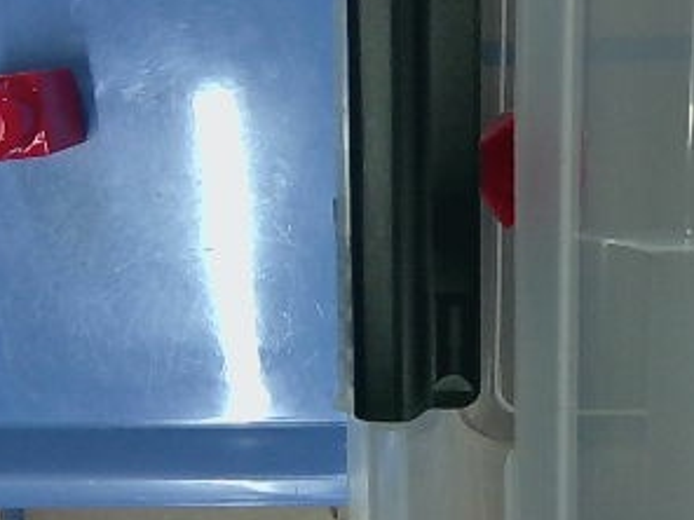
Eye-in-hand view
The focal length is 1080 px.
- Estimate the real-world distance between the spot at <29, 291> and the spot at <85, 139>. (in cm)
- 6.7 centimeters
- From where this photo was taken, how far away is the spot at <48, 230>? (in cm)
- 45.2 centimeters
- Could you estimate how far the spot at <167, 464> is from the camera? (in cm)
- 46.3 centimeters
